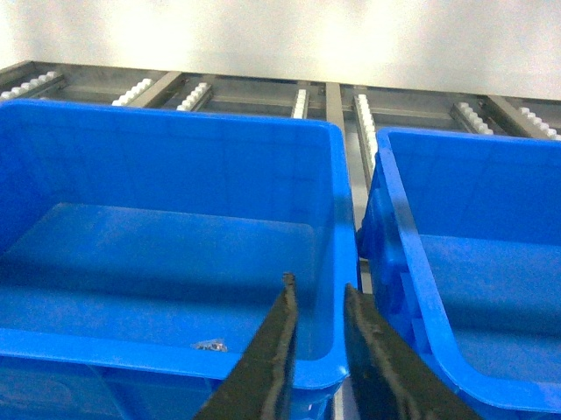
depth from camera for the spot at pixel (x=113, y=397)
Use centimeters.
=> 20.9 cm or so.
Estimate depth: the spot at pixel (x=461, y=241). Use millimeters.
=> Its depth is about 503 mm.
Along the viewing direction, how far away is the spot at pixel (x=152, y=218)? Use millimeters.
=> Roughly 510 mm.
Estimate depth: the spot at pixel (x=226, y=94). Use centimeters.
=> It's 102.2 cm away.
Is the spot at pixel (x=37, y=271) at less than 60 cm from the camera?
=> Yes
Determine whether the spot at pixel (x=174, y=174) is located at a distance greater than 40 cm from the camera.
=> Yes
